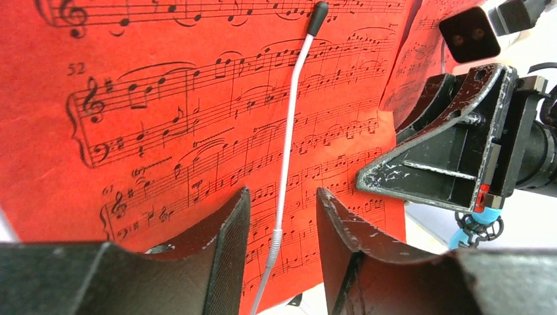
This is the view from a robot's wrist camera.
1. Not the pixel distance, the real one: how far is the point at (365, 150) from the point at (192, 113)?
0.13 m
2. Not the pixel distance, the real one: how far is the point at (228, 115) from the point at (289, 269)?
0.12 m
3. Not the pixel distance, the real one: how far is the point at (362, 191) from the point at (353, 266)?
0.14 m
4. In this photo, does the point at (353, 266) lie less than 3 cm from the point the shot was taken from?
no
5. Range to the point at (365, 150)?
0.20 m
